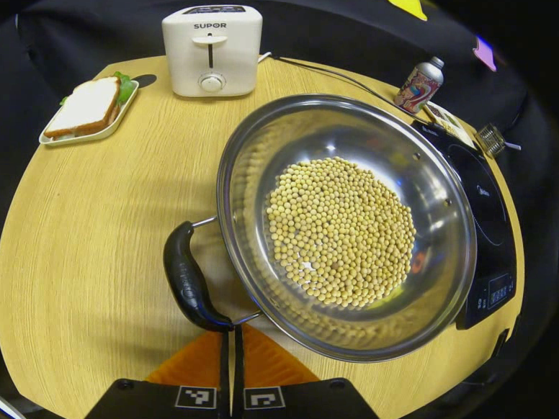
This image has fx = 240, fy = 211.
What depth does the camera see the spot at (123, 348) at?
Answer:
Its depth is about 12.4 cm.
Is distance camera to the spot at (352, 254) smaller than 40 cm?
Answer:
Yes
What's the camera depth reading for the spot at (65, 224)?
Answer:
About 15.8 cm.
What's the distance to the spot at (408, 261) from the camera position?
Answer:
It's 21.7 cm away.
Not the pixel distance, the real one: how far is the spot at (89, 248) from the spot at (123, 348)?
Answer:
It's about 11.1 cm.
am i right that the spot at (89, 248) is further from camera than the spot at (331, 105)
Answer:
No
